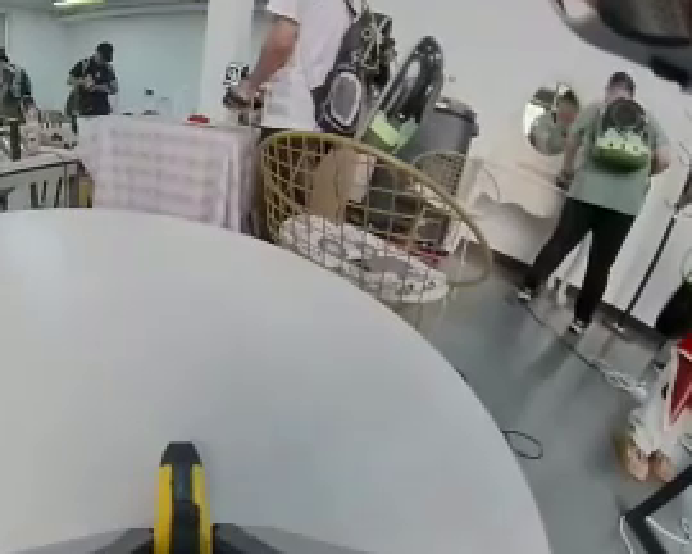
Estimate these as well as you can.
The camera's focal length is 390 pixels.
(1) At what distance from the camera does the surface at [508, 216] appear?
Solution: 3.31 m.
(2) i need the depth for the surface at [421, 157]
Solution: Maybe 2.63 m.
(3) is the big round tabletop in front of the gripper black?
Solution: No, the tabletop is white.
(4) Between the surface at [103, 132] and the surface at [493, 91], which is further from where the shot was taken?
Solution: The farther one is the surface at [493, 91].
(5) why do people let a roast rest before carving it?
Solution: Resting helps the meat hold on to its juices when it's cut.
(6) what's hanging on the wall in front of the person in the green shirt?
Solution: a round mirror
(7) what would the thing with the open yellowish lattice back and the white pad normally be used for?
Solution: It's a chair, so it's normally used for sitting on.
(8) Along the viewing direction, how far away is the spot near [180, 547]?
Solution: Depth: 0.08 m.
